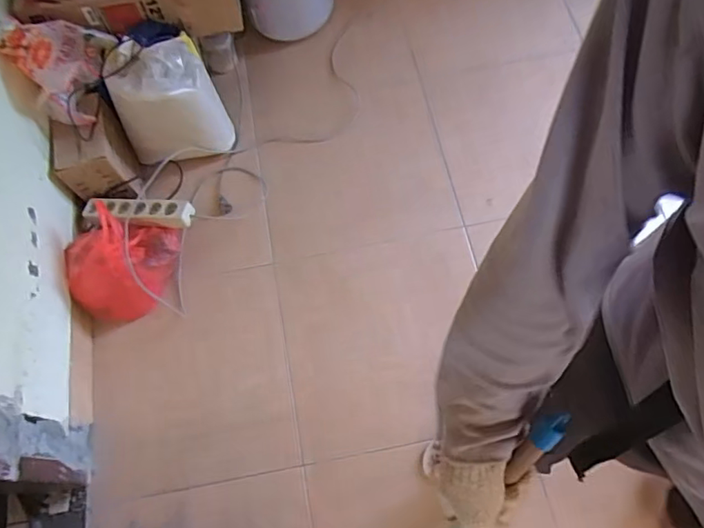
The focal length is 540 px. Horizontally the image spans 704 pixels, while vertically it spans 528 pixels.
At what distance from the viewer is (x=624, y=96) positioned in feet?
0.77

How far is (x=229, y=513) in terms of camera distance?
3.706ft

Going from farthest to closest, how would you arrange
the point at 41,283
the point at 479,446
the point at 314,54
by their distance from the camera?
the point at 314,54 > the point at 41,283 > the point at 479,446

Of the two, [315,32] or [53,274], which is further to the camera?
[315,32]

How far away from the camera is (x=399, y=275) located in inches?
53.45

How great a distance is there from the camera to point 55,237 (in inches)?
47.47

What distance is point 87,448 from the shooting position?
1181 mm

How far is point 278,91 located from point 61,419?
1020 millimetres

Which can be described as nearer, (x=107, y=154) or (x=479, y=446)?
(x=479, y=446)

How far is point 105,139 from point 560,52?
1235 millimetres

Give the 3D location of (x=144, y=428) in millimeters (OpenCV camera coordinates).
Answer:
(-462, 366, 1200)

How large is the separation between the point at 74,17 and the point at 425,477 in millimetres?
1281

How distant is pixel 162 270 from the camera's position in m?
1.31

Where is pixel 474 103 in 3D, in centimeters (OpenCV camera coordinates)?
(34.6, -45.3, 154.5)

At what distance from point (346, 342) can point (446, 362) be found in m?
0.84

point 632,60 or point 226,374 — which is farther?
point 226,374

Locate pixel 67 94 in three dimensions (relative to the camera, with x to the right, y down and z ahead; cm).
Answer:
(-62.5, -37.1, 120.1)

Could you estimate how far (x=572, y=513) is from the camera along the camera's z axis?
3.587 ft

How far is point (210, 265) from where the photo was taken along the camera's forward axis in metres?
1.33

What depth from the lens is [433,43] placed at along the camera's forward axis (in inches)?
65.52

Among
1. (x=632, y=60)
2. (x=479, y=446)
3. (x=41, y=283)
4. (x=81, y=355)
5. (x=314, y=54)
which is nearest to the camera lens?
(x=632, y=60)

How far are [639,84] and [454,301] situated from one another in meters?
1.11

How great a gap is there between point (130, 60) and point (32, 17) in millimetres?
223
